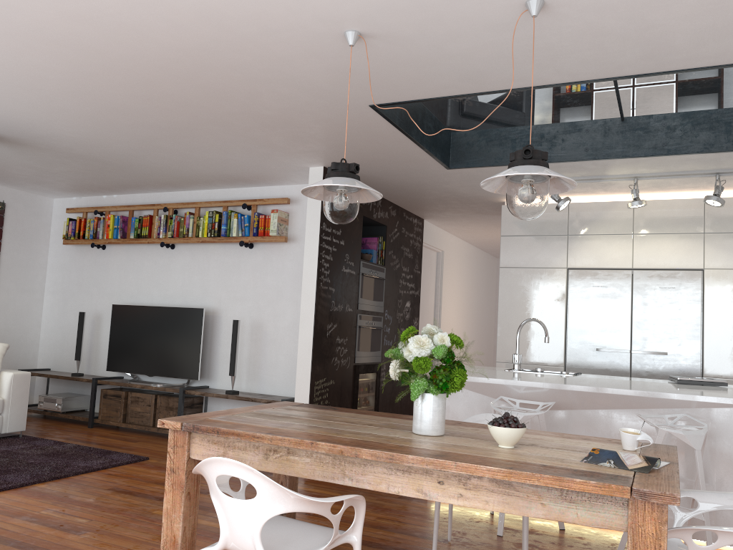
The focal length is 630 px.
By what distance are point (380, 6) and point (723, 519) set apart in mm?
3297

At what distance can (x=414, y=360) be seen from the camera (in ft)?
8.31

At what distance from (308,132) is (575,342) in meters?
3.15

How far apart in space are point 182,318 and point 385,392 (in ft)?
7.22

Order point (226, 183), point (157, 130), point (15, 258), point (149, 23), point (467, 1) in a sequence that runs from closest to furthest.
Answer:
point (467, 1) < point (149, 23) < point (157, 130) < point (226, 183) < point (15, 258)

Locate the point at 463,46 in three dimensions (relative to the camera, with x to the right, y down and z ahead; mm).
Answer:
(462, -1086, 3024)

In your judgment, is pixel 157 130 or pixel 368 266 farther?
pixel 368 266

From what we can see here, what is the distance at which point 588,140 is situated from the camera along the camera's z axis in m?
4.76

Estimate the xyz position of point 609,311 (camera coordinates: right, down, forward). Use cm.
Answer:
(219, 33, 573)

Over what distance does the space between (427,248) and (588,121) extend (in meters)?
3.42

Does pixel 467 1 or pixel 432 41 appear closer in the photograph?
pixel 467 1

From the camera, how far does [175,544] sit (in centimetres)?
252

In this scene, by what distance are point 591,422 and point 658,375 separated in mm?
1902

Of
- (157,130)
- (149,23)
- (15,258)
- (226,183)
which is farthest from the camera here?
(15,258)

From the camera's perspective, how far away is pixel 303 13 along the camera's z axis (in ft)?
9.14

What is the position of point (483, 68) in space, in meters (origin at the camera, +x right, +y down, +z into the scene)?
(0.60, -1.06, 3.25)

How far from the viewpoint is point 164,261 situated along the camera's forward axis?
22.1 feet

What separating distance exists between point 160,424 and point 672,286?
182 inches

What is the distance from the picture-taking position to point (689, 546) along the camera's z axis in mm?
2027

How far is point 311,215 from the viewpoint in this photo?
5.39 meters

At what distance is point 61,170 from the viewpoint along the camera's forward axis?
20.0 feet

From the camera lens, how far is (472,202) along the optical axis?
6.49 metres

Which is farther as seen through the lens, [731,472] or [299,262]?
[299,262]
